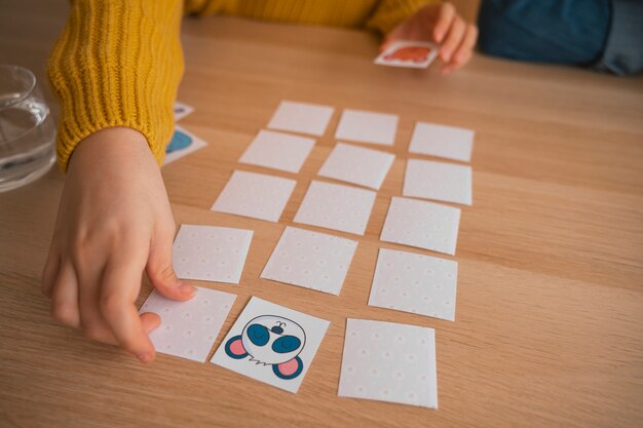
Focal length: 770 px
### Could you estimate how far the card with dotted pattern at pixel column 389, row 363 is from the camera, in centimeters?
About 46.1 cm

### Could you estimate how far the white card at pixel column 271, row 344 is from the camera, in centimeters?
About 47.1 cm

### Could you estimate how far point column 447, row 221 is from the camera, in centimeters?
About 56.2 cm

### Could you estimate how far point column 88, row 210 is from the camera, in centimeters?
About 46.3 cm

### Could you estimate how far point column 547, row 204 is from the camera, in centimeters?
About 58.1 cm

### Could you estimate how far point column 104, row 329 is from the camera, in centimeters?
About 45.0 cm

